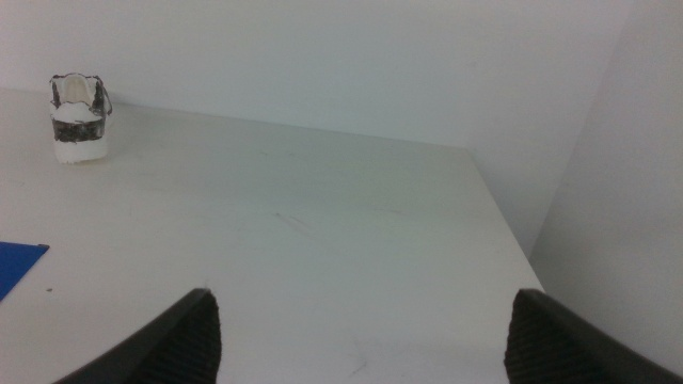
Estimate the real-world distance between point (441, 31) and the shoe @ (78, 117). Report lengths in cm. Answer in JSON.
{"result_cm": 41.2}
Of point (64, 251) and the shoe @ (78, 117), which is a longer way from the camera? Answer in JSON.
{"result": "shoe @ (78, 117)"}
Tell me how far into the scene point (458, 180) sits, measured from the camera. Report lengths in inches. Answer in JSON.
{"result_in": 22.5}
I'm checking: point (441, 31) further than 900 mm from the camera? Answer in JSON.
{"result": false}
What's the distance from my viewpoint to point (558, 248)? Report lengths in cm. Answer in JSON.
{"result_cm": 66.5}
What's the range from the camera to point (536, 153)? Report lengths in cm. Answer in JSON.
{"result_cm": 66.0}
